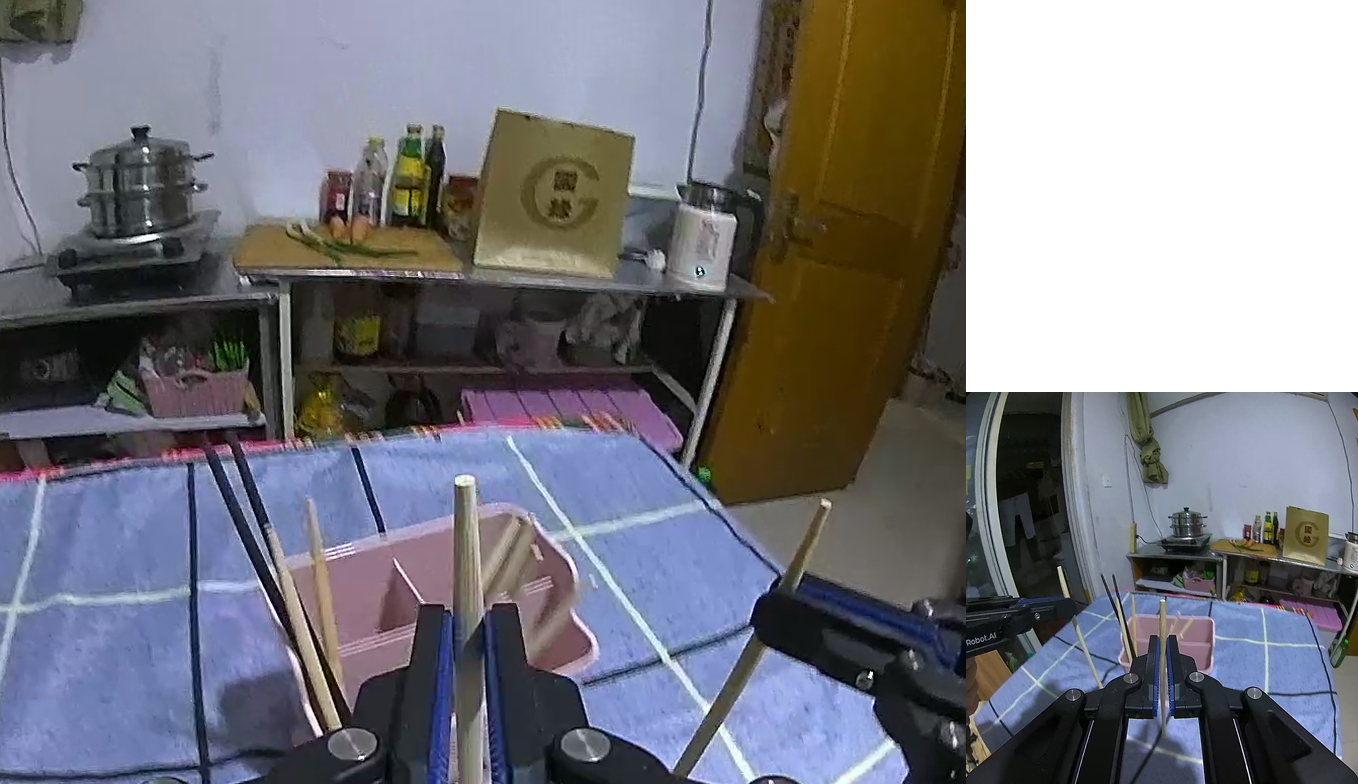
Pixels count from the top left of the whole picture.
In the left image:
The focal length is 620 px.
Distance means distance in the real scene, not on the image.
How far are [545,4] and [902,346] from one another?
155.3 cm

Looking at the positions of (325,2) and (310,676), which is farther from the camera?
(325,2)

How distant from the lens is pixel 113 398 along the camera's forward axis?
3.740 ft

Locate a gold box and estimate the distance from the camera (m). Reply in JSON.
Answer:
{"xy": [551, 210], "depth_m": 1.191}

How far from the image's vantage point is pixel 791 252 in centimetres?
143.9

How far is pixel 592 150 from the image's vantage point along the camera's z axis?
1.137m

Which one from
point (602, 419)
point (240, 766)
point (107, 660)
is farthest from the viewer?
point (602, 419)

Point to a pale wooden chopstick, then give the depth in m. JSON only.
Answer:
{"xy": [468, 563], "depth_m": 0.116}

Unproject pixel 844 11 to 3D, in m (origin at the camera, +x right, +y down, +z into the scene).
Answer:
(0.900, -0.989, 1.150)

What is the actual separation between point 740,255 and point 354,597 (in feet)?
4.334

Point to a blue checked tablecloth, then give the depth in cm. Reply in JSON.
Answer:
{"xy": [75, 665], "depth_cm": 33.4}

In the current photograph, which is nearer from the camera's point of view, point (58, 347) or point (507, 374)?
point (58, 347)

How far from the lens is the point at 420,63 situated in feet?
4.562

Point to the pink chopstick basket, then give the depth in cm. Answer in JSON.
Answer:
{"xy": [562, 645], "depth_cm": 31.6}

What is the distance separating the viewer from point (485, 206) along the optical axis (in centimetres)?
118.4

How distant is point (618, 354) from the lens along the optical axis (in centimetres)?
171.3

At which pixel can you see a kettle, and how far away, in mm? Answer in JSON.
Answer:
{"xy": [703, 245], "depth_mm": 1303}

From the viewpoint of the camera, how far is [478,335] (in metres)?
1.638

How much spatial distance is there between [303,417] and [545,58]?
1.108 metres

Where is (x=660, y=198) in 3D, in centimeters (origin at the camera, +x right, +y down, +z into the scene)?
(43.4, -48.2, 143.7)

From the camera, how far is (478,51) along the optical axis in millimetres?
1408

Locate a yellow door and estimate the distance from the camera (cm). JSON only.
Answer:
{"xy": [864, 210], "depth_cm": 145.2}

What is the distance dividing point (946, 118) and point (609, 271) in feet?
4.245
